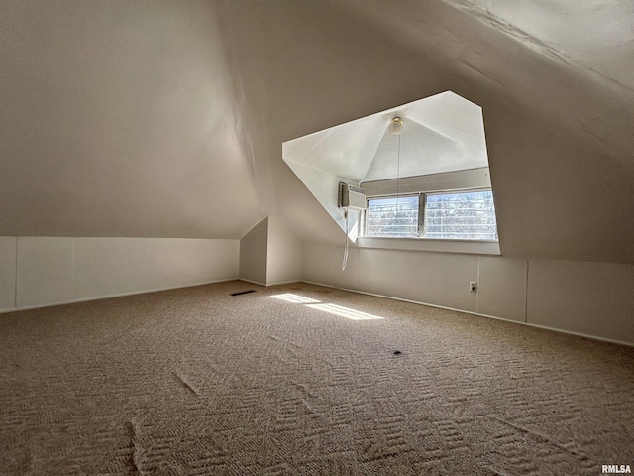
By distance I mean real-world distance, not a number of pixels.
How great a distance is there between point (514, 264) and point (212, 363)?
3080mm

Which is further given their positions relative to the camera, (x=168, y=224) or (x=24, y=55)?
(x=168, y=224)

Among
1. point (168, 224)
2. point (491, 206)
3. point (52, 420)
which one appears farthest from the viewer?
point (168, 224)

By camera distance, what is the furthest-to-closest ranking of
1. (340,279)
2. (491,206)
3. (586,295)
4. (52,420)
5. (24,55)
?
1. (340,279)
2. (491,206)
3. (586,295)
4. (24,55)
5. (52,420)

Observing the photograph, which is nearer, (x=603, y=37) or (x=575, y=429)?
(x=603, y=37)

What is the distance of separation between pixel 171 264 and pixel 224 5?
337cm

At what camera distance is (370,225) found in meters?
3.86

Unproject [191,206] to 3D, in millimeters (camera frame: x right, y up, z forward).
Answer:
(-1746, 435, 3369)

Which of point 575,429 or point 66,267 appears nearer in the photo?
point 575,429

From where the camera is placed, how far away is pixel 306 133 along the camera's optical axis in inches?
96.7

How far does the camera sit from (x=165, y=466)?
89 cm

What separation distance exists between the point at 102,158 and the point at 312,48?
84.6 inches

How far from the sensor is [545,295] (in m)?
2.47

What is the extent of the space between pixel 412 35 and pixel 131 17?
1.84m

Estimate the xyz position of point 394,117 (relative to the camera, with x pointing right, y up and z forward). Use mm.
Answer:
(910, 1408, 2828)

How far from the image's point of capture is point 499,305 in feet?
8.89

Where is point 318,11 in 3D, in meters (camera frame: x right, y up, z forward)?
(0.01, 1.37, 1.46)

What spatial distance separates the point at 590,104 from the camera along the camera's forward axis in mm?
1180

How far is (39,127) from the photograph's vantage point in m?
1.86

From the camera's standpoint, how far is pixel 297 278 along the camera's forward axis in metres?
4.71

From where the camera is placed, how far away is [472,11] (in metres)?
1.01

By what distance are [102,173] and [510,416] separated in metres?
3.66

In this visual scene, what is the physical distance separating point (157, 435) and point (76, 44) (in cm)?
239
